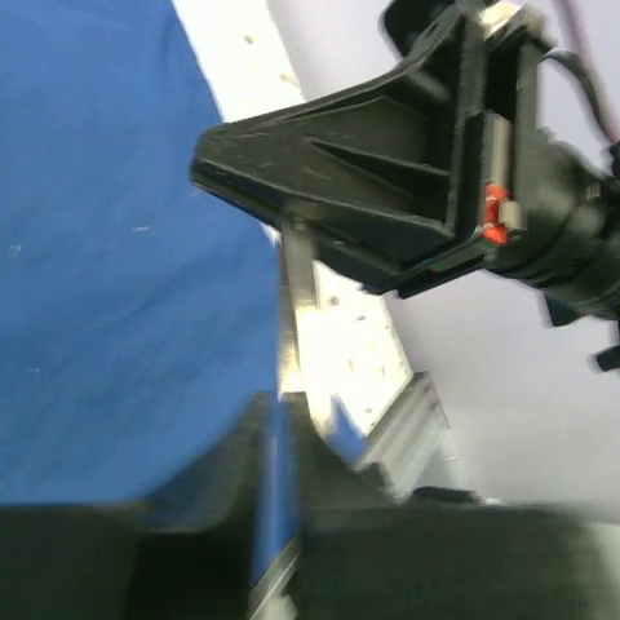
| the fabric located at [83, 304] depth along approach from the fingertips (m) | 0.16 |
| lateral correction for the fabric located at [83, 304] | left |
